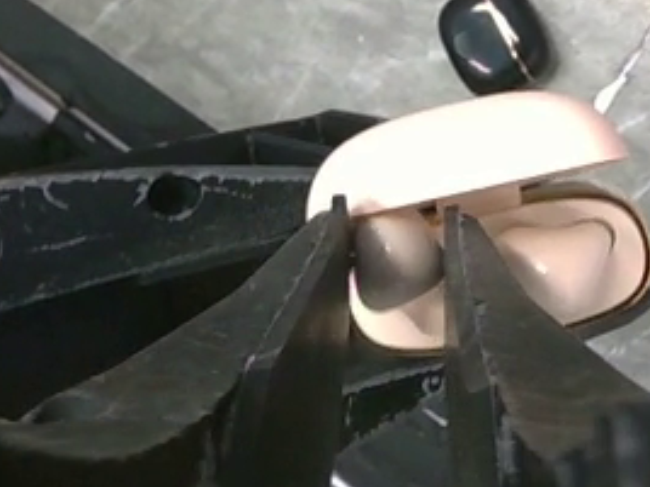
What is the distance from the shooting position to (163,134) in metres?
0.53

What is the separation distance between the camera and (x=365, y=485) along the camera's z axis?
0.47 meters

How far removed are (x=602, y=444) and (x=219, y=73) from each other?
489mm

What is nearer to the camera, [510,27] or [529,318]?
[529,318]

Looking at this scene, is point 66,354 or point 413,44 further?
point 413,44

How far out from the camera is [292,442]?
0.298 feet

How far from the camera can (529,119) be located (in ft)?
0.47

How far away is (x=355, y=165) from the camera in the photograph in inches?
6.04

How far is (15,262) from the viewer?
0.16 m

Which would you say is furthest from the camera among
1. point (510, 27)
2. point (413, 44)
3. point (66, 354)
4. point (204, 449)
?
point (413, 44)

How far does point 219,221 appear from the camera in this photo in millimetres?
172

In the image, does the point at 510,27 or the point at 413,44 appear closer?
the point at 510,27

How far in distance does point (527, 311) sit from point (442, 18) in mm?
349

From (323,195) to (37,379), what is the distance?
6.3 cm

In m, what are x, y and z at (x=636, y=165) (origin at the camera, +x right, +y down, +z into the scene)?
(0.138, -0.034, 0.411)

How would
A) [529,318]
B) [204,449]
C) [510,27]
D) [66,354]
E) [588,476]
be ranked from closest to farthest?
[588,476], [204,449], [529,318], [66,354], [510,27]

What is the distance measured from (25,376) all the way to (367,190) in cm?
7.2

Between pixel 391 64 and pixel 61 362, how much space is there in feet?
1.02

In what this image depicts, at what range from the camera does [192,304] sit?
20.0cm

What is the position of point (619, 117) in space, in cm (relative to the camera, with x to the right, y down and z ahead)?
(13.2, -5.6, 41.4)

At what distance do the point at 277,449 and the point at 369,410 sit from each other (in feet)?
0.33

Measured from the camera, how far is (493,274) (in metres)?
0.11

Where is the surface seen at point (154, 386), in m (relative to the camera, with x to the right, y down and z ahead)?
(-0.014, 0.012, 0.085)
